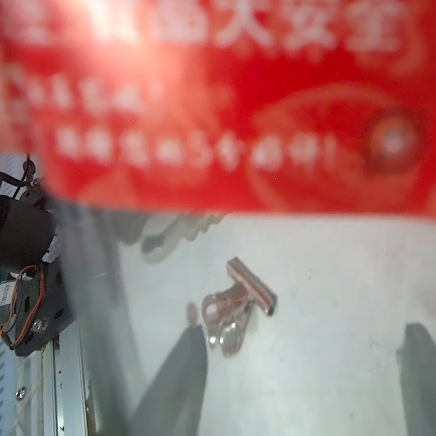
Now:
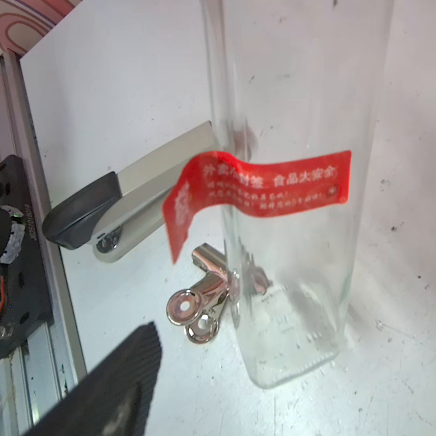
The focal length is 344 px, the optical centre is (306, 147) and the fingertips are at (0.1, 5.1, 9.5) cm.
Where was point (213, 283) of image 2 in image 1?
[240, 292]
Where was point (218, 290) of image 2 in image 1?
[243, 299]
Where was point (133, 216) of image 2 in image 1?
[173, 223]
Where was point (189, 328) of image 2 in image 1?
[219, 336]
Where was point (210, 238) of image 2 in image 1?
[241, 253]
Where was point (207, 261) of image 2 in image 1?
[237, 273]
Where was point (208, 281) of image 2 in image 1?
[236, 289]
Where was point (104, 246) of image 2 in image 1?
[146, 247]
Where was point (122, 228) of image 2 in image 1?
[164, 233]
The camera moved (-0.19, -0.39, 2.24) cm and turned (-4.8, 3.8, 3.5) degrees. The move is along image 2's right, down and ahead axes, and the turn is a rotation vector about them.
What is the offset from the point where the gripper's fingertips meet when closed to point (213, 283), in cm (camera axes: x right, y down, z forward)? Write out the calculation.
Match in image 1: (240, 292)
Lens distortion: small, but non-square pixels can throw off triangulation
Estimated depth ≈ 24.3 cm
Right of the camera ≈ -6.6 cm
Down from the camera ≈ 9.0 cm
Offset = (right, down, depth) − fingertips = (-6.6, 9.0, 24.3) − (0.1, 5.1, 9.5) = (-6.7, 3.9, 14.8) cm
Between the fingers? no
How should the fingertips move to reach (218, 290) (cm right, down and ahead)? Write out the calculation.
Match in image 1: (243, 299)
Lens distortion: small, but non-square pixels can throw off triangulation
Estimated depth ≈ 24.0 cm
Right of the camera ≈ -6.2 cm
Down from the camera ≈ 9.4 cm
Offset = (right, down, depth) − fingertips = (-6.2, 9.4, 24.0) − (0.1, 5.1, 9.5) = (-6.3, 4.3, 14.5) cm
Between the fingers? no
